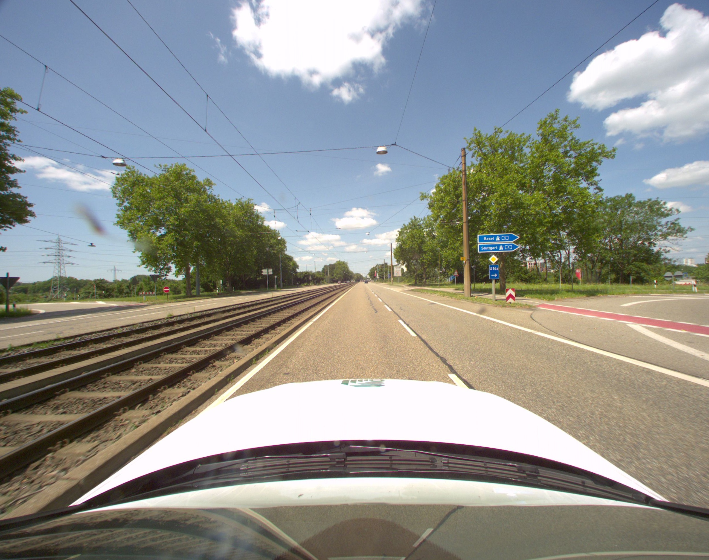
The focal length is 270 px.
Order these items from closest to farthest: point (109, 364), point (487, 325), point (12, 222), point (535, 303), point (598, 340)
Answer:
point (109, 364), point (598, 340), point (487, 325), point (535, 303), point (12, 222)

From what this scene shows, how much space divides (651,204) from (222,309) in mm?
61089

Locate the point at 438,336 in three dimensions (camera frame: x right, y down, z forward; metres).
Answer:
(2.12, 1.53, 7.13)

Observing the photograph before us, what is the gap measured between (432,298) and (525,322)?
42.0 ft

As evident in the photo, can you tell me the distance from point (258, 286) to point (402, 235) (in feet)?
147

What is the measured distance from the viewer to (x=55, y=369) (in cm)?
475

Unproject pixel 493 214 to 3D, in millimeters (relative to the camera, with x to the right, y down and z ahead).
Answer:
(10507, -4922, 20734)

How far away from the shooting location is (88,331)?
31.0 feet

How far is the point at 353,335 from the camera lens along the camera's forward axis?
745 cm

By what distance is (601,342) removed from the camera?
6153 mm

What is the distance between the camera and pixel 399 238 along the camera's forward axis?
171 ft

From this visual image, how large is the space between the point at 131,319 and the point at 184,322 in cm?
429

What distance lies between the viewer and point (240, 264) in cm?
4452

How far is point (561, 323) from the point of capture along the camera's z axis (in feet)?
28.7

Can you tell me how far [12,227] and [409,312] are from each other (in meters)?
30.1

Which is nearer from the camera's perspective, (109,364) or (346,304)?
(109,364)

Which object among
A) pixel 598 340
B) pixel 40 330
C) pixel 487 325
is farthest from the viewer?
pixel 40 330

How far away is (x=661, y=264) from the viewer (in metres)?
39.3

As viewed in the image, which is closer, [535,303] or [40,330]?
[40,330]

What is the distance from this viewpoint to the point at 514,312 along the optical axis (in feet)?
38.5

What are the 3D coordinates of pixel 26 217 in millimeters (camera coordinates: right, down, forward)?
(-23537, -4232, 18752)

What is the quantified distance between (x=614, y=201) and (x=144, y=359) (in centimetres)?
6192
